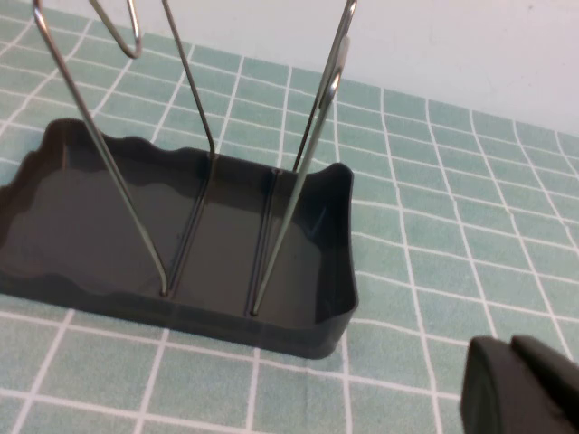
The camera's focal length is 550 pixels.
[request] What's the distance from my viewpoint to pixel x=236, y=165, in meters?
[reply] About 0.39 m
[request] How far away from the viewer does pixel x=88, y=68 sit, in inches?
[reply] About 19 in
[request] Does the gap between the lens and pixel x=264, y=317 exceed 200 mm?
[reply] Yes
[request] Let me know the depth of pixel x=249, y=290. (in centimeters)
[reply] About 33 cm
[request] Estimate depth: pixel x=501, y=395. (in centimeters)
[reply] About 9 cm
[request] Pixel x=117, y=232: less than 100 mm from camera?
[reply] No
